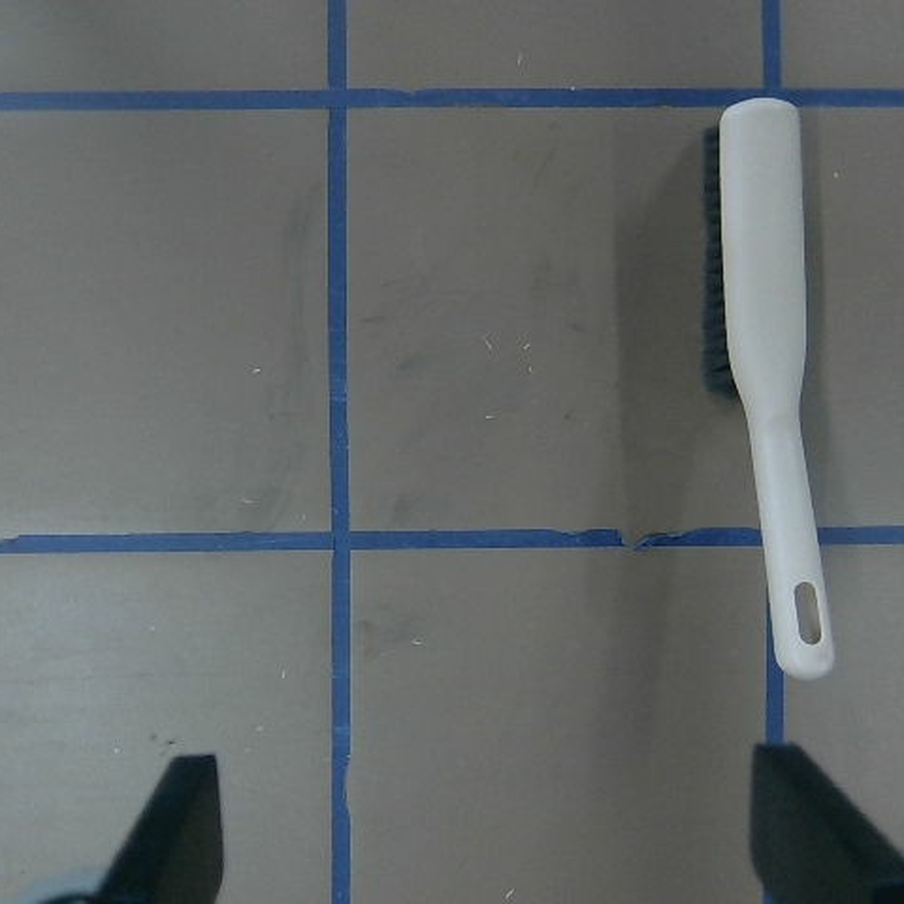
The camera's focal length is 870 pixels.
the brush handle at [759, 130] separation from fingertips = 37 cm
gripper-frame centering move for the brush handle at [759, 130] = right: 15 cm, up: 18 cm
